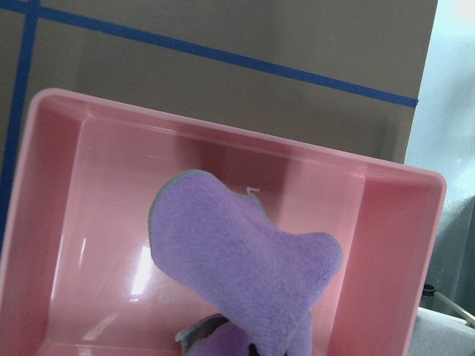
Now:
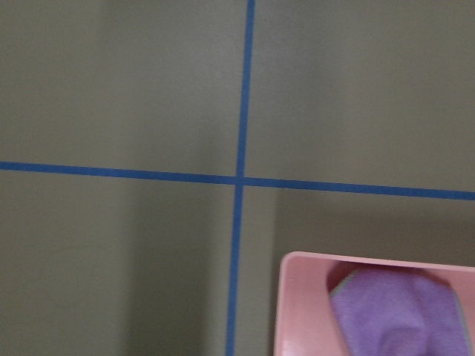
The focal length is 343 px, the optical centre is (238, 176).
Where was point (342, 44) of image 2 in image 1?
out of view
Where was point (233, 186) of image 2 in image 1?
[23, 16]
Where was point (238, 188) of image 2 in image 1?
[30, 19]
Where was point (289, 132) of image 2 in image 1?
out of view
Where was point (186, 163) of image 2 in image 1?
out of view
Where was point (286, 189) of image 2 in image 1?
[98, 33]
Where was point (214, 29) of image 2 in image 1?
out of view
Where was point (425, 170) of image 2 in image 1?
[273, 42]
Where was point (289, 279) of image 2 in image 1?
[89, 147]
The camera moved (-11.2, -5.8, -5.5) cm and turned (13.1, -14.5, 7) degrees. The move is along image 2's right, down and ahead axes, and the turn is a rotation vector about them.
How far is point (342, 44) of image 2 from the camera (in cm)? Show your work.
Same point in image 1: out of view, so can't triangulate
Estimated depth ≈ 43.8 cm
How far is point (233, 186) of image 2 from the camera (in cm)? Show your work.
Same point in image 1: (23, 16)
Lens distortion: small
Without the rotation = (23, 16) rotated by (-13.1, 14.5, -7) degrees = (128, 133)
Disparity in x = 128 − 233 = -105 px
Pixels from centre = 128 − 238 = -110 px
Depth = (focal length × move right − pixels from centre × move ahead) ÷ disparity = (343 × (-11.2) − (-110) × (-5.5)) ÷ (-105) = (-3841.6 − 605) ÷ (-105) = -4446.6 ÷ (-105) = 42.3 cm
